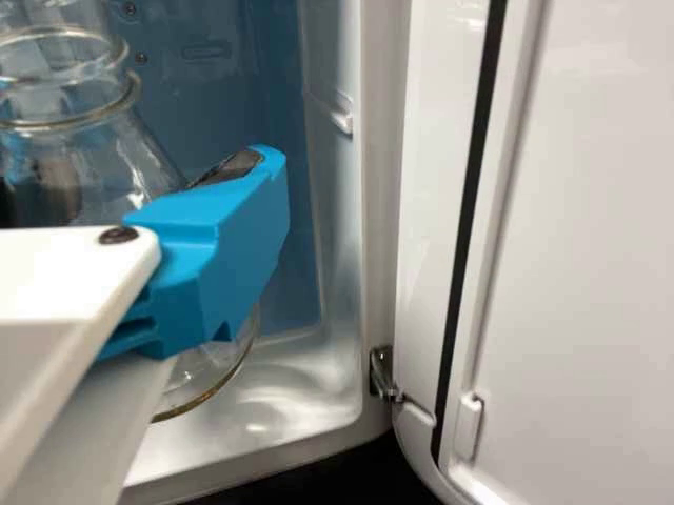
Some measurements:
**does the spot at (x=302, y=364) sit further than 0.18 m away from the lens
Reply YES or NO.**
YES

